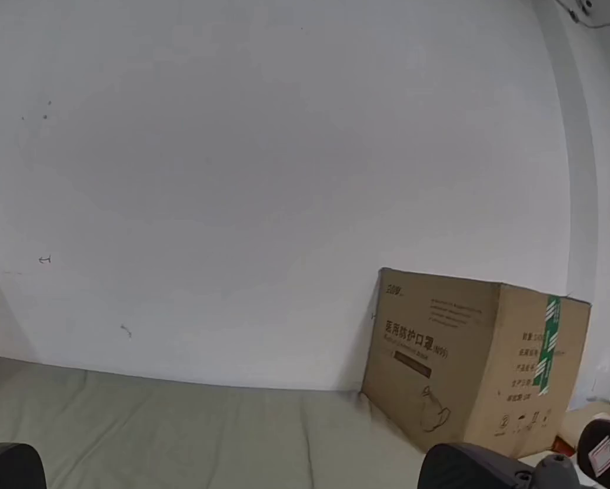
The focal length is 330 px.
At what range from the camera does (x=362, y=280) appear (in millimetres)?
1294

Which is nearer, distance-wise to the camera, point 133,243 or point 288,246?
point 133,243

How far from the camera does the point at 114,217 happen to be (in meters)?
1.02

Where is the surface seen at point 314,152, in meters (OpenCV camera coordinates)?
(0.043, -0.347, 1.247)

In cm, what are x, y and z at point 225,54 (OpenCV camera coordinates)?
(-27.1, -74.9, 115.9)

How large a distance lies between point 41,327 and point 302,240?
102.6cm

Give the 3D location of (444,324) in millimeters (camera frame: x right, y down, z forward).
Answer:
(412, 215, 914)

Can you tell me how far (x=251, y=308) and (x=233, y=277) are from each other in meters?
0.13

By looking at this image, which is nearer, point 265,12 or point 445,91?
point 265,12

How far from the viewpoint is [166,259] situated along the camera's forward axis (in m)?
1.07

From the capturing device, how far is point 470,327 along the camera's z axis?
807mm

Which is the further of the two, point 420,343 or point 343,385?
point 343,385

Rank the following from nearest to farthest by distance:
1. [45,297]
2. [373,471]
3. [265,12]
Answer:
[373,471]
[45,297]
[265,12]

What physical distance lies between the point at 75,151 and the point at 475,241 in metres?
1.71

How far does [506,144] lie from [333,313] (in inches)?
50.95

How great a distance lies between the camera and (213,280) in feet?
3.68

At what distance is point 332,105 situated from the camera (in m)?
1.28

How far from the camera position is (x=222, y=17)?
1.16m

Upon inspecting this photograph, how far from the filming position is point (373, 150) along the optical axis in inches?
52.02

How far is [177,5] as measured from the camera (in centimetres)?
110.8

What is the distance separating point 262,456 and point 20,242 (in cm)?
109.8

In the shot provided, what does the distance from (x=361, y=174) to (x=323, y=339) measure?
650 mm

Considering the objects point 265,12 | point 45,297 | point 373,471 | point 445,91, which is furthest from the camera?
point 445,91
